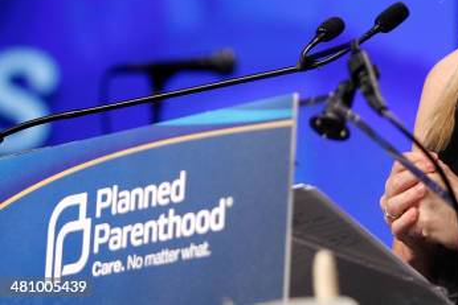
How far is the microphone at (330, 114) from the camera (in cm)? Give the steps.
Opposite edges: (343, 80), (342, 141)
Physical size parallel to the image plane: about 5.8 cm
Size in pixels = sqrt((343 - 342)^2 + (141 - 80)^2) = 61 px
Focal length: about 5520 px
Depth = focal length * physical size / size in pixels = 5520 * 5.8 / 61 = 524.9 cm
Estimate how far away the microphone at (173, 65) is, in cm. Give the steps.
Opposite edges: (108, 68), (237, 66)
Physical size parallel to the image plane: about 14.7 cm
Size in pixels = sqrt((237 - 108)^2 + (68 - 66)^2) = 129 px
Depth = focal length * physical size / size in pixels = 5520 * 14.7 / 129 = 629.0 cm
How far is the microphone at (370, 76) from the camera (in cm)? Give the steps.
Opposite edges: (354, 48), (382, 113)
Physical size parallel to the image plane: about 6.8 cm
Size in pixels = sqrt((382 - 354)^2 + (113 - 48)^2) = 71 px
Depth = focal length * physical size / size in pixels = 5520 * 6.8 / 71 = 528.7 cm
